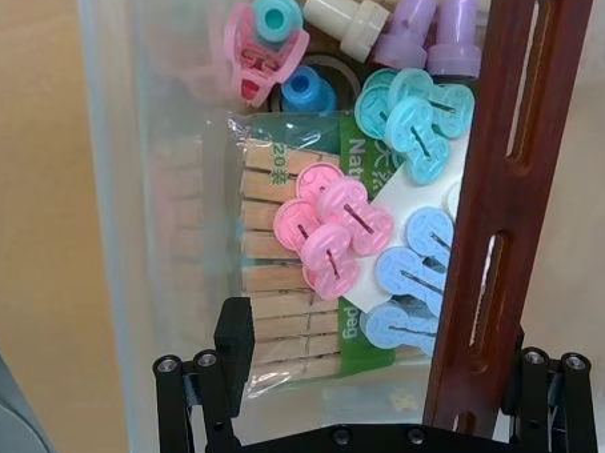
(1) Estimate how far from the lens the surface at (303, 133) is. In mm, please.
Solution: around 259 millimeters
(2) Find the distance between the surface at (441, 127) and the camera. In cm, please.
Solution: around 25.5 centimeters
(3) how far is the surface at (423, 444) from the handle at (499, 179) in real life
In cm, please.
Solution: around 6.6 centimeters
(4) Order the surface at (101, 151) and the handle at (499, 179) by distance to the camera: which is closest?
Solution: the handle at (499, 179)
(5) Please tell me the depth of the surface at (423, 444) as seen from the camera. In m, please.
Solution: around 0.117 meters
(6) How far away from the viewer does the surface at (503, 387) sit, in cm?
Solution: around 14.6 centimeters
